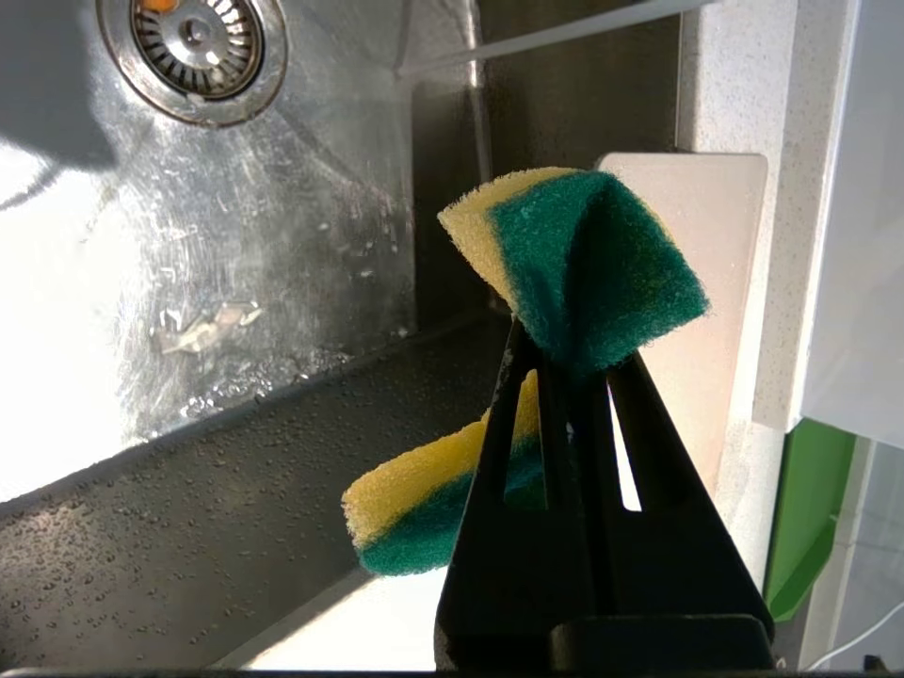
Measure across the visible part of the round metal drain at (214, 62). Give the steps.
True span ≈ 10.7 cm
Edge pixels: (117, 62), (284, 62)
Span in pixels = 284 − 117 = 167 px
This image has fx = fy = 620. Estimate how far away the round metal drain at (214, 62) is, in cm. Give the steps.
Distance from the camera = focal length × true span ÷ span in pixels = 620 × 10.7 ÷ 167 = 39.7 cm
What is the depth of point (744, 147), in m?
0.52
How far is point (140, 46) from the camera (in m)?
0.38
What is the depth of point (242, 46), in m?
0.42
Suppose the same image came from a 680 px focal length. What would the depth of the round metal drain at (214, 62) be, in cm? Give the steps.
Distance from the camera = focal length × true span ÷ span in pixels = 680 × 10.7 ÷ 167 = 43.6 cm
